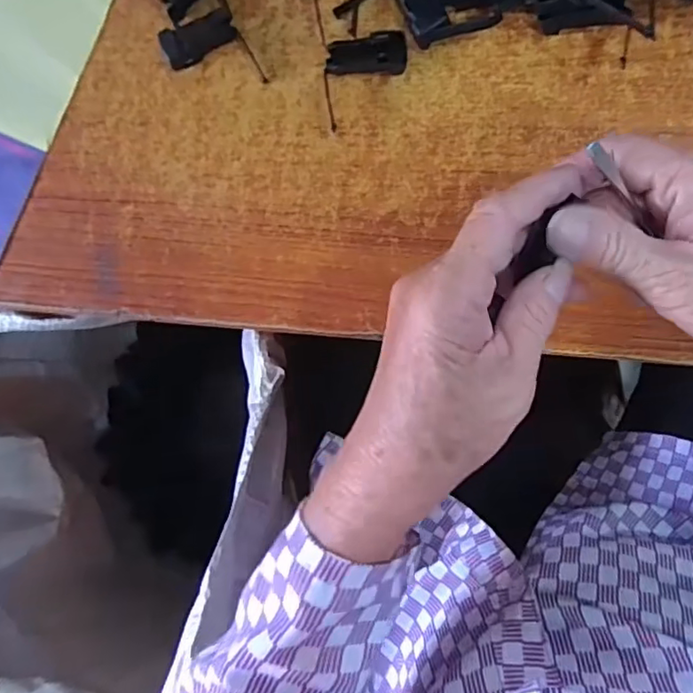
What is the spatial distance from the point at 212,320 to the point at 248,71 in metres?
0.151

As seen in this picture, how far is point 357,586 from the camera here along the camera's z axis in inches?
9.13

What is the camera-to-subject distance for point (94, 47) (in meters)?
0.356

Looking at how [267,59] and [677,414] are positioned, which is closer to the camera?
[267,59]

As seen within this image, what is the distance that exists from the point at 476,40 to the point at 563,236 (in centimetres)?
16.0

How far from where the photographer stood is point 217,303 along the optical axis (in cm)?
34.4

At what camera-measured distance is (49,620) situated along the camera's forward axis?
1.570 feet

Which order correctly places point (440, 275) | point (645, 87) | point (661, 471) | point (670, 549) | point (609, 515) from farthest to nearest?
point (661, 471) → point (609, 515) → point (670, 549) → point (645, 87) → point (440, 275)

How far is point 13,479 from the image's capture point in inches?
20.77

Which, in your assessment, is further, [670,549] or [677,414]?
[677,414]

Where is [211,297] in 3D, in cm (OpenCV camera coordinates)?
(-7.7, -3.1, 34.4)

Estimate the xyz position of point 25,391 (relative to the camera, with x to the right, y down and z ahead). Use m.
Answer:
(-0.303, 0.038, 0.594)

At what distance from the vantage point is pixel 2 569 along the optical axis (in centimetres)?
47.7

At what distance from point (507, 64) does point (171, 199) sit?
0.214 m

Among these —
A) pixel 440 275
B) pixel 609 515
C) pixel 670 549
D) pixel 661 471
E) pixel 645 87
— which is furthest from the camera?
pixel 661 471

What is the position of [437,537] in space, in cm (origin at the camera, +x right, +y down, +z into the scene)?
(6.6, 13.0, 40.3)

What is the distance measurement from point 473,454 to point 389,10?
0.839 ft

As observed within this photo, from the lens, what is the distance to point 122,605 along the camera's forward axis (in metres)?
0.561

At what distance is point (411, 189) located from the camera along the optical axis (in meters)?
0.310

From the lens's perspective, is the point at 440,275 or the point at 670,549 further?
the point at 670,549

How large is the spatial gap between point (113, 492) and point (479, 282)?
0.630 meters

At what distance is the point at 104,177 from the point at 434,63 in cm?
21.3

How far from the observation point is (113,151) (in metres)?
0.355
